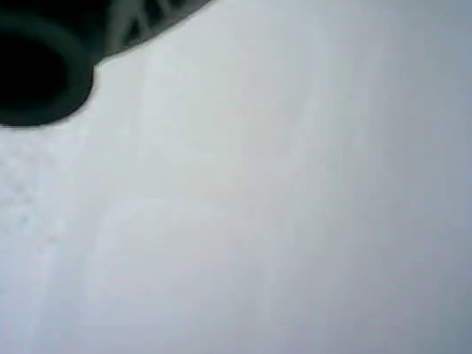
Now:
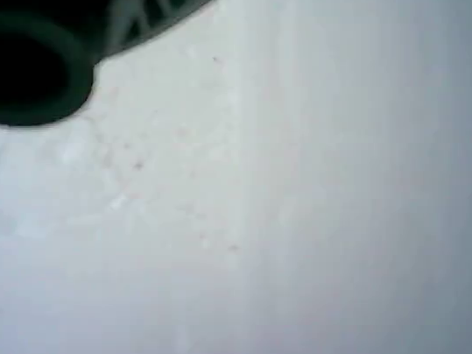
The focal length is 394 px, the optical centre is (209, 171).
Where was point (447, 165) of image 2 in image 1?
out of view
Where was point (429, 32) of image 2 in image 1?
out of view
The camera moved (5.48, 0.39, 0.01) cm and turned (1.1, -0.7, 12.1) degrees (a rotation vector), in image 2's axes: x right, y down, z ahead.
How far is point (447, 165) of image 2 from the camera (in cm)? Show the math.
In image 1: out of view, so can't triangulate
Depth ≈ 28.6 cm
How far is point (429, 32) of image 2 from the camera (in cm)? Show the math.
In image 1: out of view, so can't triangulate
Depth ≈ 28.0 cm
